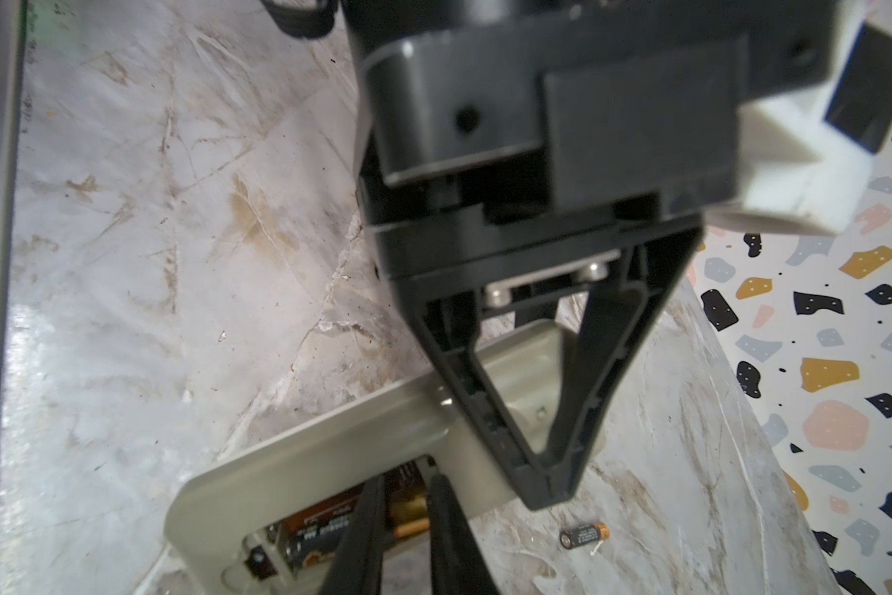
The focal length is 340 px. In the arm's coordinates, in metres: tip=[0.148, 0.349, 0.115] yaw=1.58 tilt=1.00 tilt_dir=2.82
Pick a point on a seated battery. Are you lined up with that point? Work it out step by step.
Seated battery: pixel (317, 537)
Spot straight below the gripper: (396, 494)
Gap right in the image ≈ -0.018 m
Gap up in the image ≈ -0.010 m
Image right, in the arm's axes = (cos(yaw), sin(yaw)) = (cos(1.58), sin(1.58)) = (-0.009, 1.000)
Image up, in the arm's axes = (-sin(yaw), cos(yaw)) = (-1.000, -0.009)
Move = gap right × image right + gap up × image up = -0.018 × (-0.009, 1.000) + (-0.010) × (-1.000, -0.009) = (0.010, -0.018) m
Target = tip + move = (0.148, 0.349) + (0.010, -0.018) = (0.158, 0.331) m
Distance to move = √(0.010² + (-0.018)²) = 0.021 m
Lined up (within 0.02 m)? 0.021 ≥ 0.02, so no
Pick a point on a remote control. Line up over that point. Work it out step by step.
Remote control: pixel (340, 451)
Spot straight below the gripper: (396, 494)
Gap right in the image ≈ -0.019 m
Gap up in the image ≈ 0.011 m
Image right, in the arm's axes = (cos(yaw), sin(yaw)) = (cos(1.58), sin(1.58)) = (-0.009, 1.000)
Image up, in the arm's axes = (-sin(yaw), cos(yaw)) = (-1.000, -0.009)
Move = gap right × image right + gap up × image up = -0.019 × (-0.009, 1.000) + 0.011 × (-1.000, -0.009) = (-0.011, -0.019) m
Target = tip + move = (0.148, 0.349) + (-0.011, -0.019) = (0.137, 0.330) m
Distance to move = √((-0.011)² + (-0.019)²) = 0.022 m
Already lined up (within 0.02 m)? 0.022 ≥ 0.02, so no
